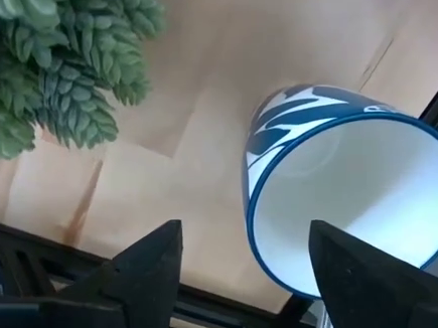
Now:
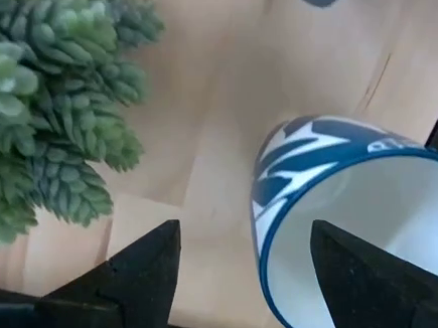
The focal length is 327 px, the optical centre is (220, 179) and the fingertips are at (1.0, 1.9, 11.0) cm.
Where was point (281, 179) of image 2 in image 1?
[280, 131]
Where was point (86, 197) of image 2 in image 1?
[94, 118]
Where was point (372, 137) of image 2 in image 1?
[368, 102]
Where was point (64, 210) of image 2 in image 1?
[72, 128]
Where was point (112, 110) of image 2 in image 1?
[130, 37]
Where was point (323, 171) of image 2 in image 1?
[322, 124]
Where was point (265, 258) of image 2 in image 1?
[252, 206]
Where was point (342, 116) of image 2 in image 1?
[342, 87]
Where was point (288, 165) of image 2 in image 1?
[288, 119]
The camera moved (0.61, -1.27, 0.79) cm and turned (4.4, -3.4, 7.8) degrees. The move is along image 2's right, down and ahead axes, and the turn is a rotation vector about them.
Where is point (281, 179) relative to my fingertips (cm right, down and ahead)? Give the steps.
Same point in image 1: (280, 131)
Lens distortion: small
Corrected for the turn = (280, 131) rotated by (-4.4, 3.4, -7.8) degrees = (294, 147)
Disparity in y = 147 - 179 = -32 px
Pixels from centre = 147 - 179 = -32 px
Depth = (focal length · move down - pixels from centre · move ahead) / disparity = (327 · (-1.27) - (-32) · 0.79) / (-32) = (-415.29 - (-25.28)) / (-32) = -390.01 / (-32) = 12.2 cm
Right of the camera = (x - centre x) · depth / focal length = (281 - 220) · 12.2 / 327 = 2.3 cm
Down from the camera = (y - centre y) · depth / focal length = (179 - 179) · 12.2 / 327 = 0.0 cm
Offset = (right, down, depth) - fingertips = (2.3, 0.0, 12.2) - (1.0, 1.9, 11.0) = (1.3, -1.9, 1.2) cm
Would closing now pinch that exact spot? no
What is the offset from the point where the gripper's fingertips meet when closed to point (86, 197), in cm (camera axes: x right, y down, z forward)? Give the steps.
Same point in image 1: (94, 118)
Lens distortion: small
Corrected for the turn = (94, 118) rotated by (-4.4, 3.4, -7.8) degrees = (112, 160)
Disparity in y = 160 - 197 = -37 px
Pixels from centre = 160 - 179 = -19 px
Depth = (focal length · move down - pixels from centre · move ahead) / disparity = (327 · (-1.27) - (-19) · 0.79) / (-37) = (-415.29 - (-15.01)) / (-37) = -400.28 / (-37) = 10.8 cm
Right of the camera = (x - centre x) · depth / focal length = (86 - 220) · 10.8 / 327 = -4.4 cm
Down from the camera = (y - centre y) · depth / focal length = (197 - 179) · 10.8 / 327 = 0.6 cm
Offset = (right, down, depth) - fingertips = (-4.4, 0.6, 10.8) - (1.0, 1.9, 11.0) = (-5.4, -1.3, -0.2) cm
Would closing now pinch that exact spot? no
